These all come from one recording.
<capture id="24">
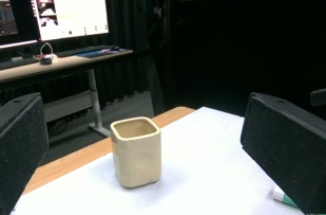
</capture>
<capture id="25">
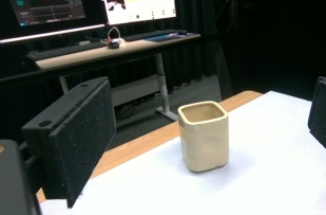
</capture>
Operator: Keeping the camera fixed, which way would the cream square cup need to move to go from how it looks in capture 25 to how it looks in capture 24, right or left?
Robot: Left.
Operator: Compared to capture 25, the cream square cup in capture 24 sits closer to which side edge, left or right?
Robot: Left.
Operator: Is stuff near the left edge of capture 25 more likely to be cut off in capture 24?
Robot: Yes.
